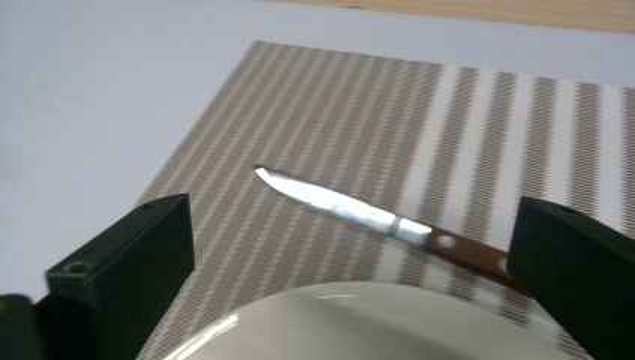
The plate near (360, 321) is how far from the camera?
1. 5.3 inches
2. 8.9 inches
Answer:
1
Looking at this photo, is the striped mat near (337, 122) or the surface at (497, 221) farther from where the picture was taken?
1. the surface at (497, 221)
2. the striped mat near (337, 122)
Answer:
2
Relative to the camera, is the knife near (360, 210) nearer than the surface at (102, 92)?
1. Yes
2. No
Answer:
1
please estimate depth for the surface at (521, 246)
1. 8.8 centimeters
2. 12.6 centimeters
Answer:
1
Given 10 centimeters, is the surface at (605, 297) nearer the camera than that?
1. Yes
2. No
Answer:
1
